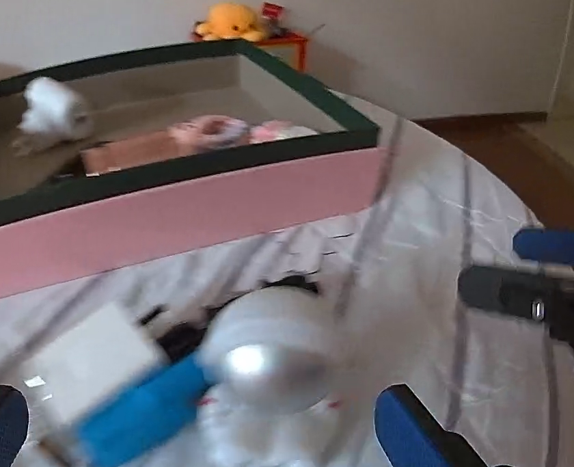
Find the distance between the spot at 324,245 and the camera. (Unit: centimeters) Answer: 25.2 centimeters.
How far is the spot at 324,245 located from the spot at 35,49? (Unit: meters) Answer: 1.235 meters.
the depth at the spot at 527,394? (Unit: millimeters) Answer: 178 millimeters.
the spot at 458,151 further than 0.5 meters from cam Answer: No.
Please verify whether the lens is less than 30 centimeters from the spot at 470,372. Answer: Yes.
